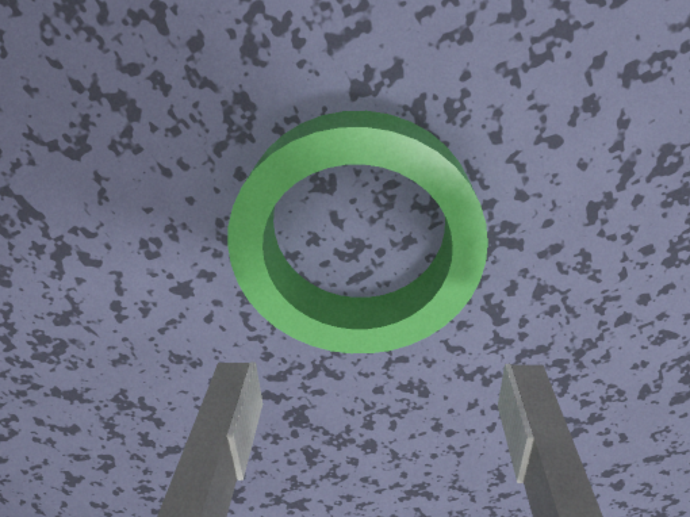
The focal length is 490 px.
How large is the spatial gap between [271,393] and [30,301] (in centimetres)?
12.6

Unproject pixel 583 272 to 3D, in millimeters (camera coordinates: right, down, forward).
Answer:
(111, 7, 222)

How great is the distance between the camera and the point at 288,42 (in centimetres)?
17.8

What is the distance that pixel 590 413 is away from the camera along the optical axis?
268 mm

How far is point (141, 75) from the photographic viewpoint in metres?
0.188

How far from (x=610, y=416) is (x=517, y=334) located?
0.083 metres

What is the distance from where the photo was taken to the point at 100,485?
318 mm

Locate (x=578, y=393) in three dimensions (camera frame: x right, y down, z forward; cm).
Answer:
(12.6, 7.2, 26.0)

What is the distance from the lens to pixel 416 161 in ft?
0.572

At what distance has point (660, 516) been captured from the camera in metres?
0.311

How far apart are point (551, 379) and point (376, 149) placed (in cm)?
16.5

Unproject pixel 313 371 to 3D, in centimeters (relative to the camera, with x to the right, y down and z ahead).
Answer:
(-1.6, 5.9, 26.1)

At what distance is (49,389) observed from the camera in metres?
0.277

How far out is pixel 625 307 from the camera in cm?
23.1

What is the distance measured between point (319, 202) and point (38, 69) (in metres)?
0.118

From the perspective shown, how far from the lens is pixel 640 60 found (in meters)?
0.174
